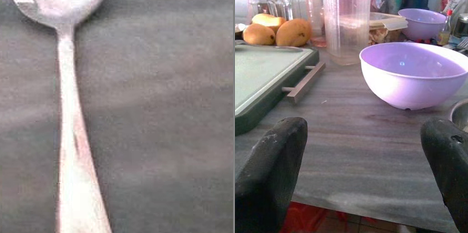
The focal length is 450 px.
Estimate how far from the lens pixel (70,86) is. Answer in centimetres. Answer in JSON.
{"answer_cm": 13.5}
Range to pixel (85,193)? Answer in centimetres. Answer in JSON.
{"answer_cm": 11.1}
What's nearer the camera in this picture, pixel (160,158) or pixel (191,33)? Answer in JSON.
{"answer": "pixel (160,158)"}
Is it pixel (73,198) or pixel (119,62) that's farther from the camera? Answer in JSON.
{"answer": "pixel (119,62)"}
